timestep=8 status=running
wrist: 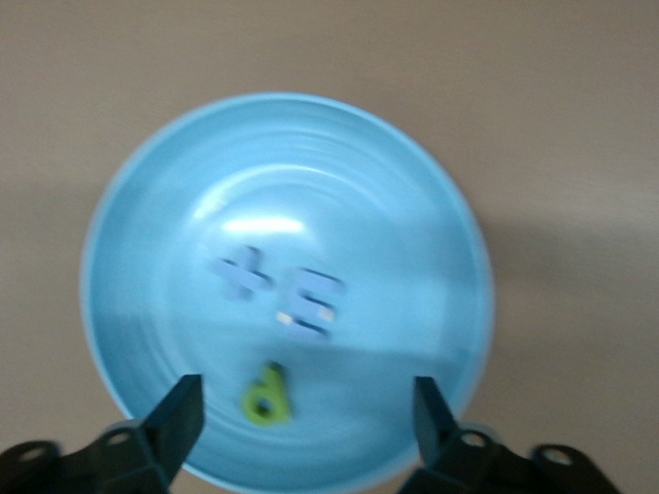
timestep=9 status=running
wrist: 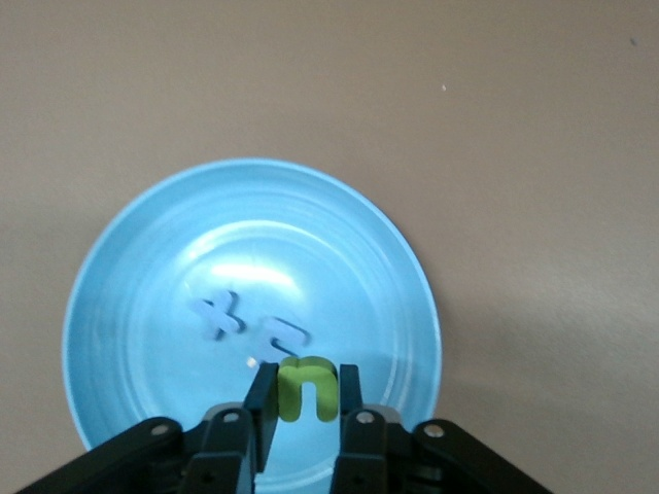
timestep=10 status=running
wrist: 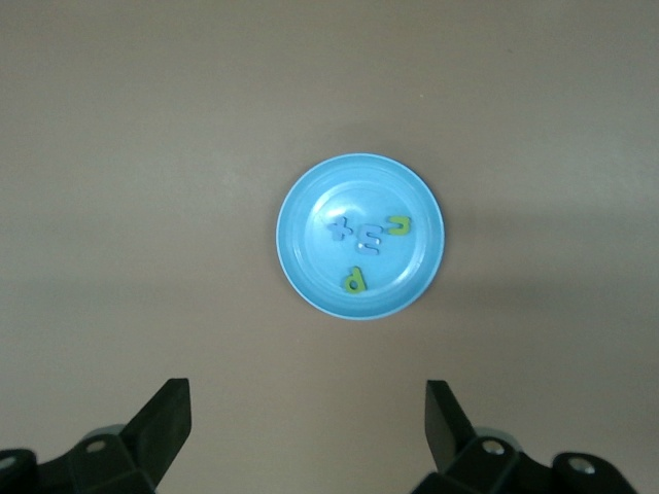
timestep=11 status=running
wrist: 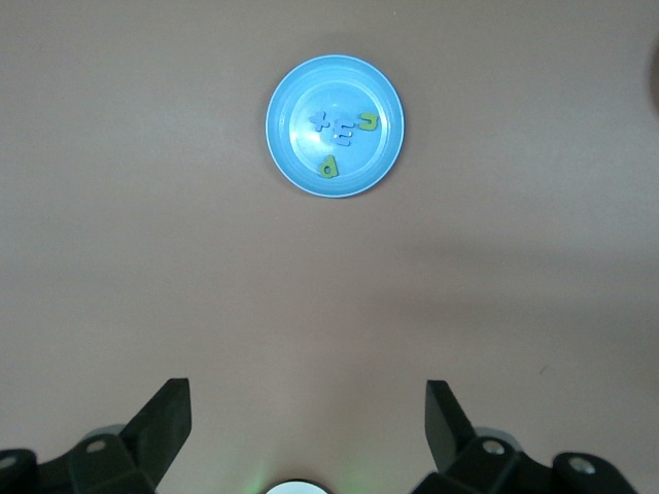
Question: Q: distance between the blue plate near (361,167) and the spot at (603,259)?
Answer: approximately 40.6 centimetres

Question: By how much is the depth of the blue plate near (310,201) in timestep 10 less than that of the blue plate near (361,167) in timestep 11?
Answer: 10.5 centimetres

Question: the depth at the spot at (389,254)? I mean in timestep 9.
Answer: approximately 21.1 centimetres

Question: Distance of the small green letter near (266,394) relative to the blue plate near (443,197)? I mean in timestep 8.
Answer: approximately 13.7 centimetres

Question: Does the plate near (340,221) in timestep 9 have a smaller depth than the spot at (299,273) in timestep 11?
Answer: yes

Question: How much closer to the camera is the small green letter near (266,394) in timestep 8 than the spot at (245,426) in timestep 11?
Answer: 47.2 centimetres

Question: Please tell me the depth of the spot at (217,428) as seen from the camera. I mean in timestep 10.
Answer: approximately 55.6 centimetres

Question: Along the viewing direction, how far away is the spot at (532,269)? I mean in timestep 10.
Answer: approximately 48.8 centimetres

